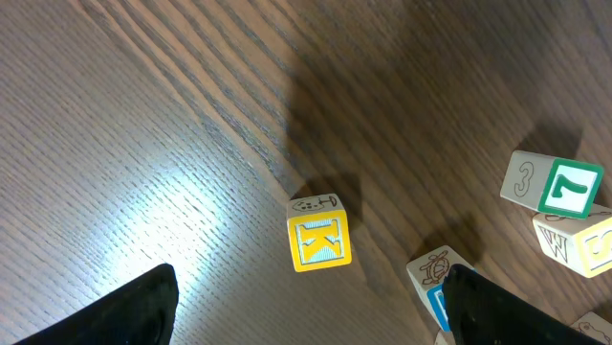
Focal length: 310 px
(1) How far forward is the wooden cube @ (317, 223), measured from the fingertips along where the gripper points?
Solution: Estimated 57 millimetres.
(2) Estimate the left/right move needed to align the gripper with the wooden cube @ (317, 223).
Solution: About 6 millimetres right, I think.
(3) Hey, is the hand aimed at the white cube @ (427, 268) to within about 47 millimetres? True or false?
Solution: False.
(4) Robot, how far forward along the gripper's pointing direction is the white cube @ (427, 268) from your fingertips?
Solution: About 69 millimetres.
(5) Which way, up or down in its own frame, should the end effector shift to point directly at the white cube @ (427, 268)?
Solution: You'd move down.
